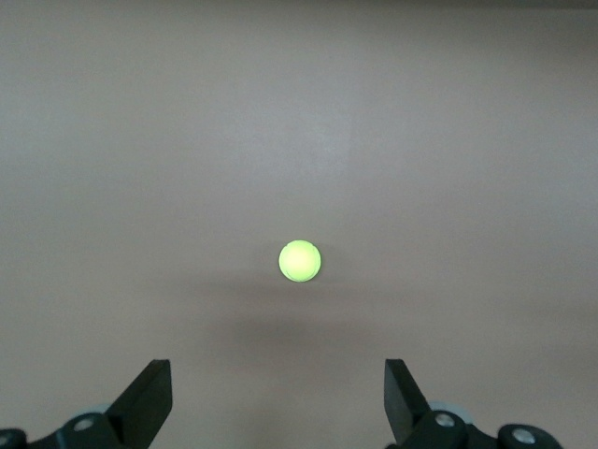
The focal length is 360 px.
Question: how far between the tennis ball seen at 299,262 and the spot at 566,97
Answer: 50.3 centimetres

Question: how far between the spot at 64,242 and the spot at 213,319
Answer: 28.6 centimetres

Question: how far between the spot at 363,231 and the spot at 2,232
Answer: 61.7 centimetres

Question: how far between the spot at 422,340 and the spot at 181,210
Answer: 46.4 centimetres

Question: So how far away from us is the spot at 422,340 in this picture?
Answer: 61.5 centimetres

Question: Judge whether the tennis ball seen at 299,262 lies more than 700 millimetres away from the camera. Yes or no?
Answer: No

